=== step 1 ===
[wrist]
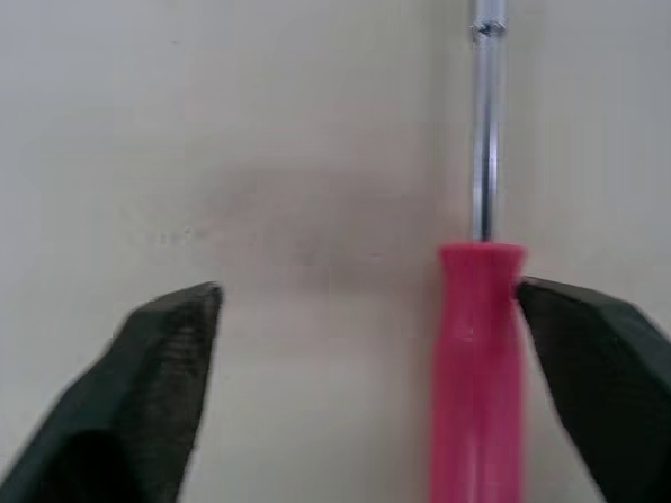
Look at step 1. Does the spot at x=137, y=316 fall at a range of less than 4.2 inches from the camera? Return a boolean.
True

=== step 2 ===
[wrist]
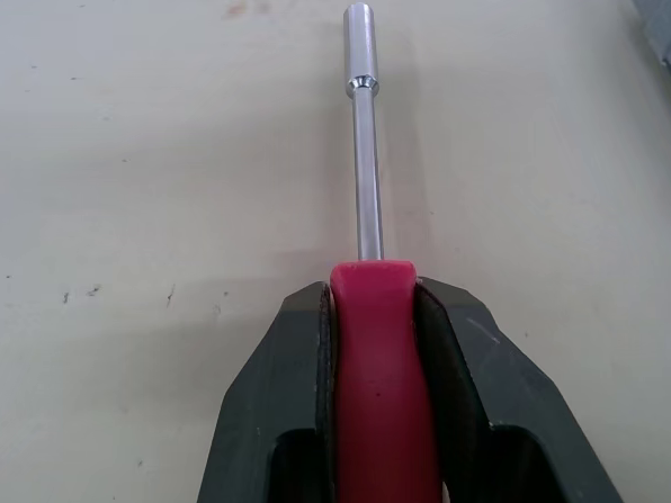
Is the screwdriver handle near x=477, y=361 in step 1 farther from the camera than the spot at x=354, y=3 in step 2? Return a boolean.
False

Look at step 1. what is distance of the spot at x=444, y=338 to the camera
4.2 inches.

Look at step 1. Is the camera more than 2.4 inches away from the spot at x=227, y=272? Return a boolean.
True

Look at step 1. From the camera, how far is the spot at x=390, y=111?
4.6 inches.

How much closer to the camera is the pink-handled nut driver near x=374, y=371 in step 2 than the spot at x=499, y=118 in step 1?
1.2 inches.

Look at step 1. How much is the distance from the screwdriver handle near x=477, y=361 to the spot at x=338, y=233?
1.8 inches.

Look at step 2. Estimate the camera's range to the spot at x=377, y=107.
5.0 inches.

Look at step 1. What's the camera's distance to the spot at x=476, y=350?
4.0 inches.

